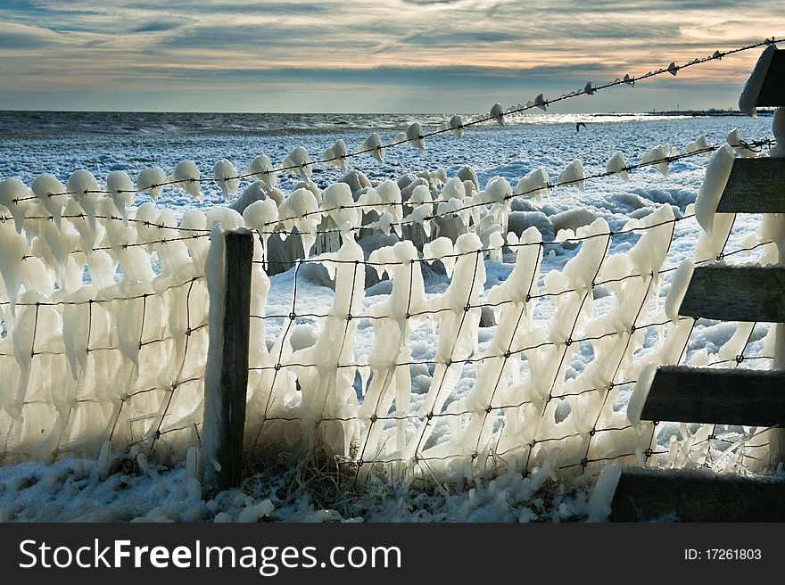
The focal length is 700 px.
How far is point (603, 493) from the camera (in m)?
2.639
